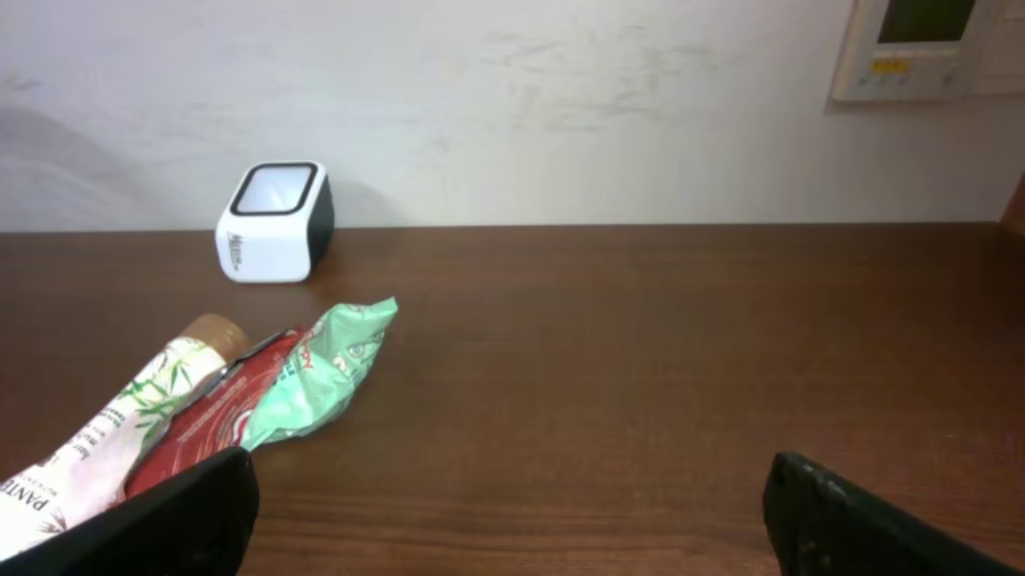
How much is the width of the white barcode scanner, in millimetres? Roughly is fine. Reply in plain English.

It's about 114mm across.

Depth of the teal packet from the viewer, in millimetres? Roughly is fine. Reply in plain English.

It's roughly 333mm from the lens.

